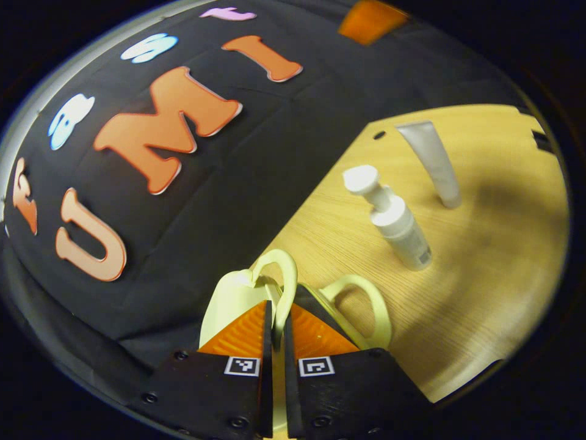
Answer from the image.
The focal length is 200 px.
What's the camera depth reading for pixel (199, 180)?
0.553 m from the camera.
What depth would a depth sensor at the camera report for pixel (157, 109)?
It's about 0.405 m away.
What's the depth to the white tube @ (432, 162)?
The white tube @ (432, 162) sits about 0.211 m away.
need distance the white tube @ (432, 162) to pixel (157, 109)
It comes to 0.708 m.
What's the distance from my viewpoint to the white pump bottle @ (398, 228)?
0.189 m, roughly.
